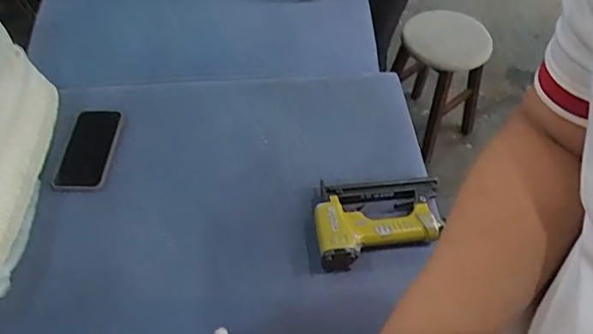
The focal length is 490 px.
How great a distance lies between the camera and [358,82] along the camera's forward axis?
2.992ft

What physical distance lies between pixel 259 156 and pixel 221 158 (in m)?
0.065

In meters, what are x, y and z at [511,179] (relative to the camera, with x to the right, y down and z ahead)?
(0.168, 0.010, 0.386)

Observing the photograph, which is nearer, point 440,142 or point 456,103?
point 456,103

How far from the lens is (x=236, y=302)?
2.240 feet

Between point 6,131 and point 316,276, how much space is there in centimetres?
53.5

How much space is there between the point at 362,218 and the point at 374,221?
0.78 inches

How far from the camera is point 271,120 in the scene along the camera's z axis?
2.914 feet

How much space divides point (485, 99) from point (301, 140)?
161.9 centimetres

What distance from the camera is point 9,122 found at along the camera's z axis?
788mm

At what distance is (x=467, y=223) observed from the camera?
1.223 feet

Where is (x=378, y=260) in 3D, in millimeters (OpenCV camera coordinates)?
(118, 136, 713)

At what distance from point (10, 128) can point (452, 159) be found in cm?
154.6

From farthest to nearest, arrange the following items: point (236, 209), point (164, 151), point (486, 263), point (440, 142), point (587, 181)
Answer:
point (440, 142) → point (164, 151) → point (236, 209) → point (486, 263) → point (587, 181)

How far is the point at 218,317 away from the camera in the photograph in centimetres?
66.3

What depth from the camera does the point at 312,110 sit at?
0.891 m

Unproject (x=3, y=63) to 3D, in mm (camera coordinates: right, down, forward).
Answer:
(-483, -171, 815)

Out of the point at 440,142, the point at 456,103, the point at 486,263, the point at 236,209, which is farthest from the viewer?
the point at 440,142

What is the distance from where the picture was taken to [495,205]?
0.377 m

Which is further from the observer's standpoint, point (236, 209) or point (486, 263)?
point (236, 209)

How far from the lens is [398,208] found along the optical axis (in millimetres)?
758

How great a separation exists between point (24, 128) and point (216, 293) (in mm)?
435

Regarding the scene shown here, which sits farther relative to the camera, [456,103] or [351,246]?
[456,103]
